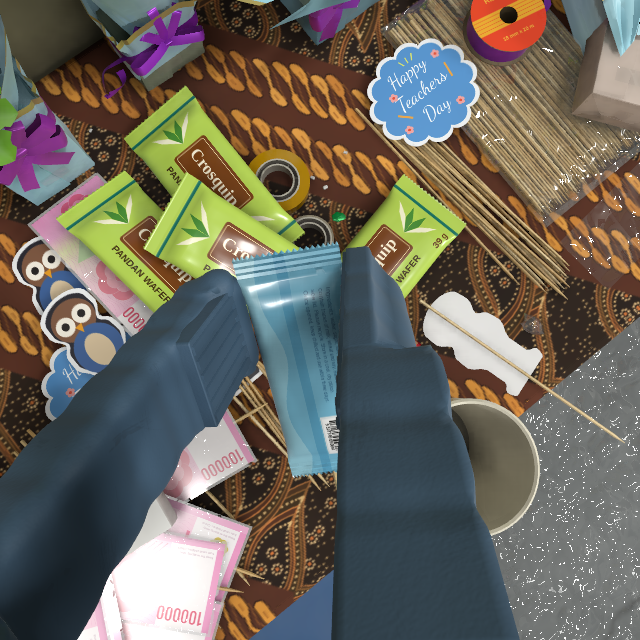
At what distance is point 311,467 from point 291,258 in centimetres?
9.7

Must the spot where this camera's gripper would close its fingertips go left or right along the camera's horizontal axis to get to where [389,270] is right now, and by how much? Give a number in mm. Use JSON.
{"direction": "right", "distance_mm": 45}

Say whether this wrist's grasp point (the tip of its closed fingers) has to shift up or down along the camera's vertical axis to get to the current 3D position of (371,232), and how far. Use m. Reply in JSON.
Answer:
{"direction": "up", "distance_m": 0.060}

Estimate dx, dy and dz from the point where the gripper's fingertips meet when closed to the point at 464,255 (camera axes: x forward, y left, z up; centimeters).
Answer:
(24.1, -10.9, 4.4)

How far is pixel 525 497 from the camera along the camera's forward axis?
31.1cm

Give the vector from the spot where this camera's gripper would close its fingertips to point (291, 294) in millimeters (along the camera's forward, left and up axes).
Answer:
(-14, 20, -1)

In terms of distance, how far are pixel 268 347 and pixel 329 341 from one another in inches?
0.86

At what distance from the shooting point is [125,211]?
0.41 meters

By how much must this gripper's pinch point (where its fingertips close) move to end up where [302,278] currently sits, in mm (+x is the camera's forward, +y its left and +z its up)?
(-14, 16, 5)

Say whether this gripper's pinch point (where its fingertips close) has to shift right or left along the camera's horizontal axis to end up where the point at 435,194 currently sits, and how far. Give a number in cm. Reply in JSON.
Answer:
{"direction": "right", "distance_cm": 8.5}

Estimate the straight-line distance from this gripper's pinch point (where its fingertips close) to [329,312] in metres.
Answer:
0.02

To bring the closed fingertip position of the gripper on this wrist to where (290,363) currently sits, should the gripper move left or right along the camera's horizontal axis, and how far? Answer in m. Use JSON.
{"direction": "left", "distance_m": 0.021}

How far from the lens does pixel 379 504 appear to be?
0.08 m

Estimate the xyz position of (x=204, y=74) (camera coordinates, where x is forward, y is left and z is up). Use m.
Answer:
(0.440, 0.096, 0.205)

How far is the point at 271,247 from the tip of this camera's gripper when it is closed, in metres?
0.20

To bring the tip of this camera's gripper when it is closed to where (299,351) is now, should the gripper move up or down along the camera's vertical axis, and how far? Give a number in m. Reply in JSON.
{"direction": "down", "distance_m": 0.021}

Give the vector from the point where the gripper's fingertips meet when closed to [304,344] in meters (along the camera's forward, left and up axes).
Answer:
(-0.006, 0.016, -0.018)

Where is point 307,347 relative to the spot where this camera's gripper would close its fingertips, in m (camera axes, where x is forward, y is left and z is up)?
(-0.005, 0.015, -0.019)

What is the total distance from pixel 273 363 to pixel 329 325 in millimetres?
26

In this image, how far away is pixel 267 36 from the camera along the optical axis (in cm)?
44.6
